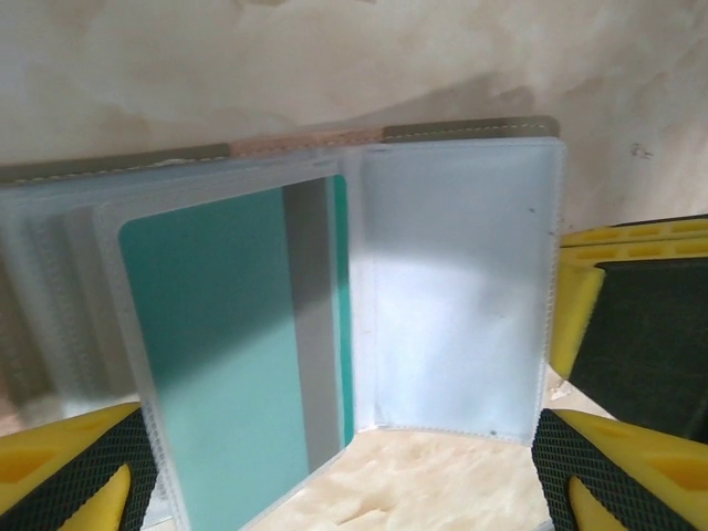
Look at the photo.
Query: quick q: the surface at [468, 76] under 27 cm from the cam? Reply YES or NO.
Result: YES.
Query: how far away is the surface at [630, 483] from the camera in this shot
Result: Depth: 6.5 cm.
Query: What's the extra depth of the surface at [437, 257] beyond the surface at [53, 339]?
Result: About 2.2 cm further away.
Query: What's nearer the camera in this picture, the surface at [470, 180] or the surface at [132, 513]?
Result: The surface at [132, 513] is in front.
